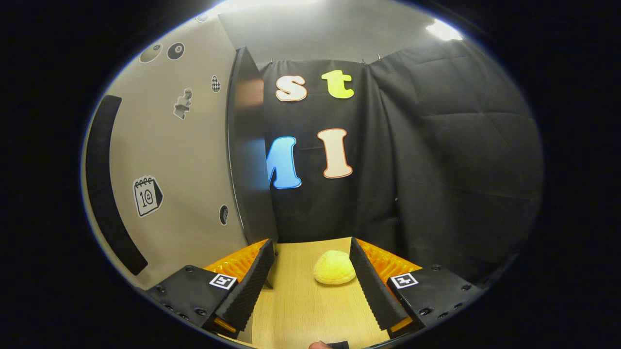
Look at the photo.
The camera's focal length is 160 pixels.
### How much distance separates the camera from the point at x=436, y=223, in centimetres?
From the lens, the point at x=436, y=223 is about 63.4 cm away.

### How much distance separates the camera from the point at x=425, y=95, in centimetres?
From the lens, the point at x=425, y=95 is about 60.3 cm away.

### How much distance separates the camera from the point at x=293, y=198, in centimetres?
From the lens, the point at x=293, y=198 is about 75.0 cm away.

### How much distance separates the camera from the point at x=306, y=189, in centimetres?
From the lens, the point at x=306, y=189 is about 75.3 cm away.

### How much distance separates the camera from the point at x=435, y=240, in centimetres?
From the lens, the point at x=435, y=240 is about 62.3 cm away.

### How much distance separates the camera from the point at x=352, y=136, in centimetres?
From the lens, the point at x=352, y=136 is about 77.3 cm away.

